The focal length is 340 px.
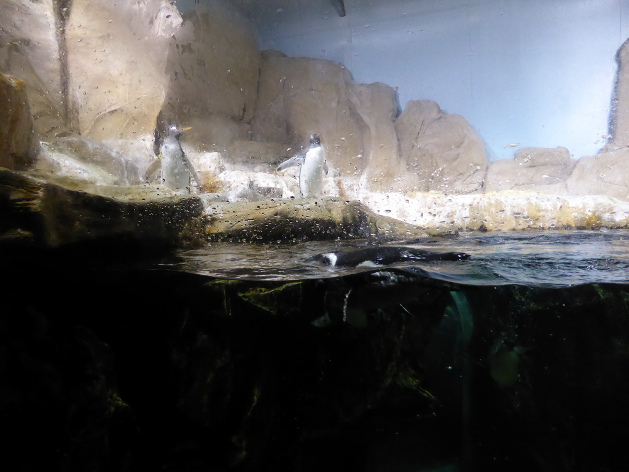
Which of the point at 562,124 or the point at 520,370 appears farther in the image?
the point at 562,124

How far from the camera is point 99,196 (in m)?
2.42

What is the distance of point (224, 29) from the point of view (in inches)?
203

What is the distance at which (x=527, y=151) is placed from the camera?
603 centimetres

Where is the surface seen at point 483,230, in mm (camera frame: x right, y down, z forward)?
(2982, -103, 6000)

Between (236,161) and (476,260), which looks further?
(236,161)

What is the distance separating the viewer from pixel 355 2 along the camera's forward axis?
4.70 metres

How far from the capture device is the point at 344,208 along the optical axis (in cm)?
441

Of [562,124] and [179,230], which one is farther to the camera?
[562,124]

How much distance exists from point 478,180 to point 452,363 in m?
4.64

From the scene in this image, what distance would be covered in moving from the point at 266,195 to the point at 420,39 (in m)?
3.83

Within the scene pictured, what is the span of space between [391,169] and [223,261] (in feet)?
14.9

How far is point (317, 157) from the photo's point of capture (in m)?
6.98

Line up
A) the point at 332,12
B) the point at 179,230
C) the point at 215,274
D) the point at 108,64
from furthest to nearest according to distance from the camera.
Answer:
the point at 108,64, the point at 332,12, the point at 179,230, the point at 215,274

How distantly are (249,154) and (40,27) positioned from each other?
5077 mm

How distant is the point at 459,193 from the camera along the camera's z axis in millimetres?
7039

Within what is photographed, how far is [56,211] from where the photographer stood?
2.18 metres

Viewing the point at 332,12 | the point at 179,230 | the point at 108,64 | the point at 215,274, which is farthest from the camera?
the point at 108,64

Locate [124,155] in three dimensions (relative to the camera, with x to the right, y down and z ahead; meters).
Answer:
(-3.85, -1.64, 6.89)

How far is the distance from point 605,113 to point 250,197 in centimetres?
587

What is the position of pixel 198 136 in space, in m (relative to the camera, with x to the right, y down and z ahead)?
(-2.46, -2.10, 7.20)

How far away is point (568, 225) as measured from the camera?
22.1 ft

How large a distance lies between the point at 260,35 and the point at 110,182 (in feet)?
9.95
